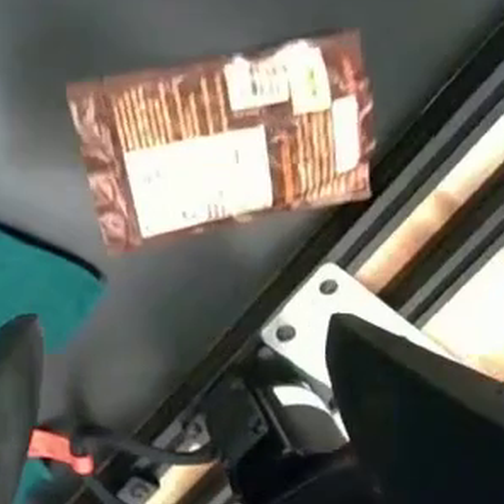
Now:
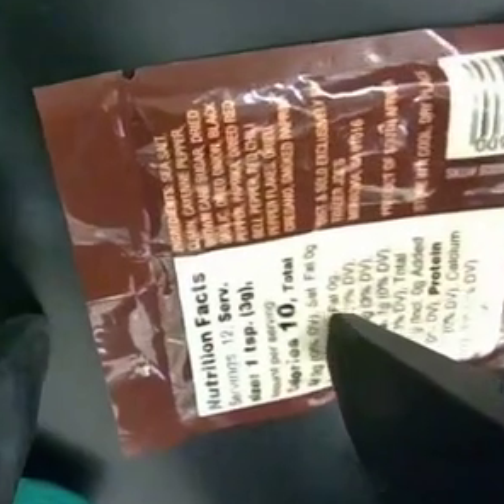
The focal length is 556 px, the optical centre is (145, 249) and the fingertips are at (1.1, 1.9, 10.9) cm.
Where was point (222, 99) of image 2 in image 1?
[137, 87]
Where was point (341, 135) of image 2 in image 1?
[186, 100]
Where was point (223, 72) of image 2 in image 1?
[138, 76]
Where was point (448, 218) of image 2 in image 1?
[235, 133]
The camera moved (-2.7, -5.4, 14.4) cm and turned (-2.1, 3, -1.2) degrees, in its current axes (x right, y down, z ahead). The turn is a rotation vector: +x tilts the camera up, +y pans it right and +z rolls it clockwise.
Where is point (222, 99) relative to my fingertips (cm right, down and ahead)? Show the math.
In image 1: (137, 87)
Lens distortion: small
With the camera's turn undone = (137, 87) rotated by (2.1, -3, 1.2) degrees = (111, 64)
Parallax in x = 111 − 222 = -111 px
Pixels from centre = 111 − 145 = -34 px
Depth = (focal length × move right − pixels from centre × move ahead) ÷ parallax = (556 × (-2.7) − (-34) × 14.4) ÷ (-111) = (-1501.2 − (-489.6)) ÷ (-111) = -1011.6 ÷ (-111) = 9.1 cm
Right of the camera = (x − centre x) × depth ÷ focal length = (222 − 145) × 9.1 ÷ 556 = 1.3 cm
Down from the camera = (y − centre y) × depth ÷ focal length = (99 − 249) × 9.1 ÷ 556 = -2.5 cm
Offset = (right, down, depth) − fingertips = (1.3, -2.5, 9.1) − (1.1, 1.9, 10.9) = (0.2, -4.4, -1.8) cm
Between the fingers? no
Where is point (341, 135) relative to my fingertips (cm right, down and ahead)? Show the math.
In image 1: (186, 100)
Lens distortion: small
With the camera's turn undone = (186, 100) rotated by (2.1, -3, 1.2) degrees = (160, 79)
Parallax in x = 160 − 341 = -181 px
Pixels from centre = 160 − 145 = 15 px
Depth = (focal length × move right − pixels from centre × move ahead) ÷ parallax = (556 × (-2.7) − 15 × 14.4) ÷ (-181) = (-1501.2 − 216) ÷ (-181) = -1717.2 ÷ (-181) = 9.5 cm
Right of the camera = (x − centre x) × depth ÷ focal length = (341 − 145) × 9.5 ÷ 556 = 3.3 cm
Down from the camera = (y − centre y) × depth ÷ focal length = (135 − 249) × 9.5 ÷ 556 = -1.9 cm
Offset = (right, down, depth) − fingertips = (3.3, -1.9, 9.5) − (1.1, 1.9, 10.9) = (2.2, -3.8, -1.4) cm
Between the fingers? no
